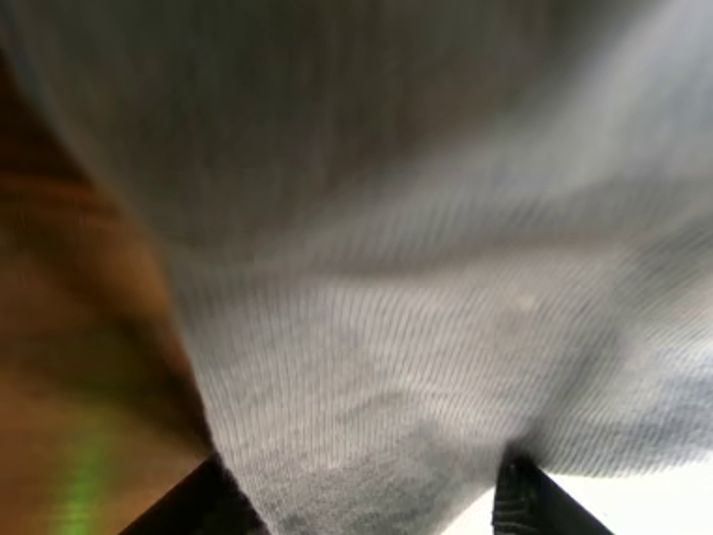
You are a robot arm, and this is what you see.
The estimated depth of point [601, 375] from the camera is 8.6 centimetres.
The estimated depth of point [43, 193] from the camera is 4.9 centimetres.
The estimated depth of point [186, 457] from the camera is 9.3 centimetres.
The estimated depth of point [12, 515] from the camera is 10.7 centimetres.
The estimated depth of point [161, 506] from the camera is 7.3 centimetres.
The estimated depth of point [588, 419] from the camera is 9.5 centimetres.
